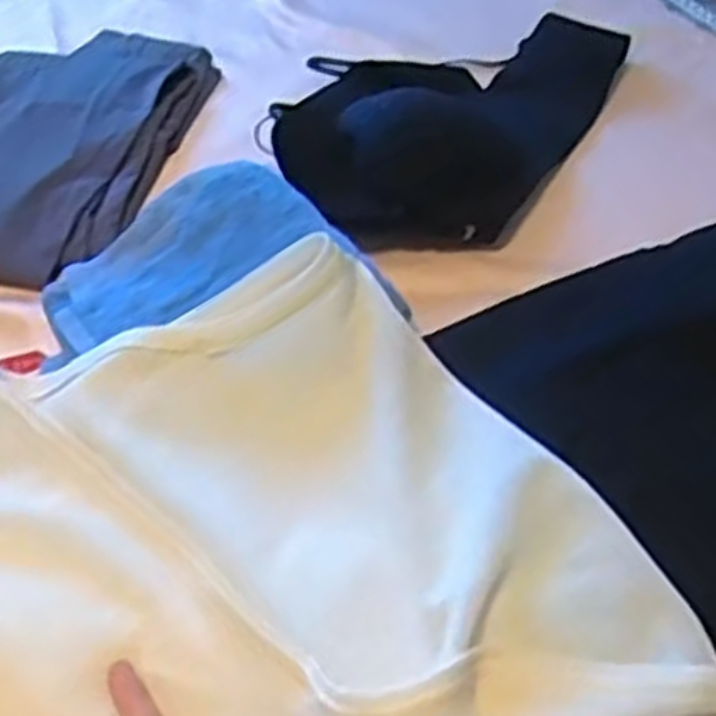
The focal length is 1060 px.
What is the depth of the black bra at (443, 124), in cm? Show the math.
Edge pixels: (269, 115), (630, 46)
True size ≈ 26.9 cm
Size in pixels = √((630 − 269)² + (115 − 46)²) = 368 px
Distance = focal length × true size ÷ size in pixels = 1060 × 26.9 ÷ 368 = 77.5 cm
